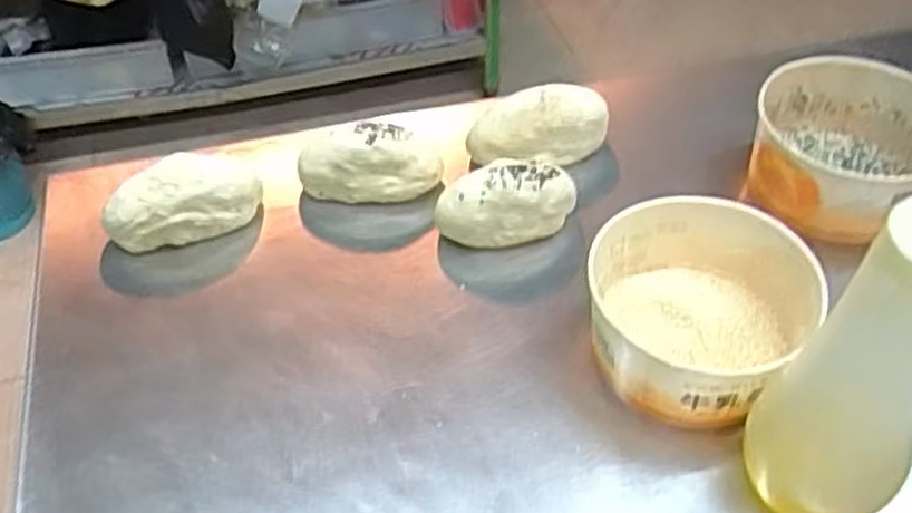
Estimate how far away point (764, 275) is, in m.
0.49
